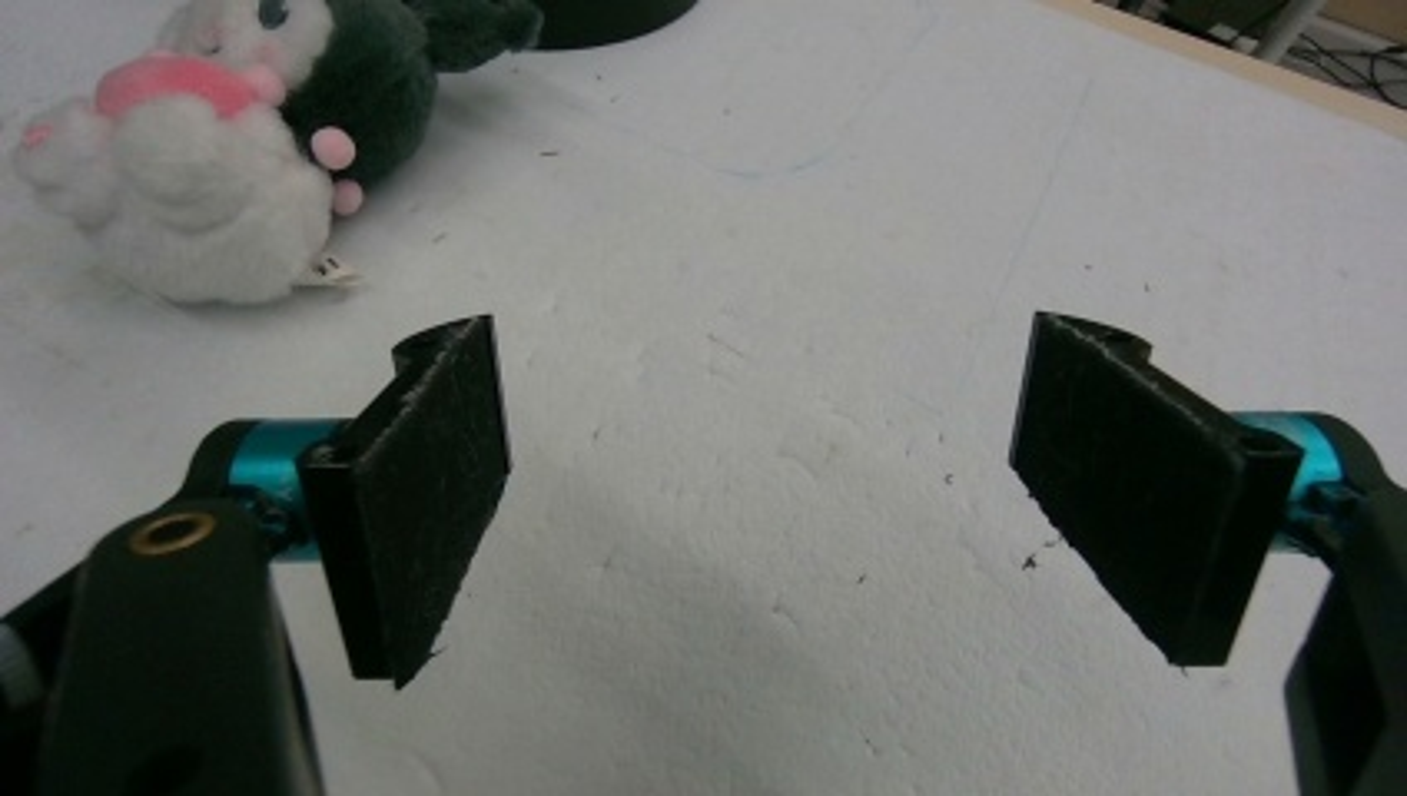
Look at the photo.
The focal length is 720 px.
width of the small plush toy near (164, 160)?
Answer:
0.048 m.
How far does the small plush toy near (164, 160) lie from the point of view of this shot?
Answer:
0.145 m.
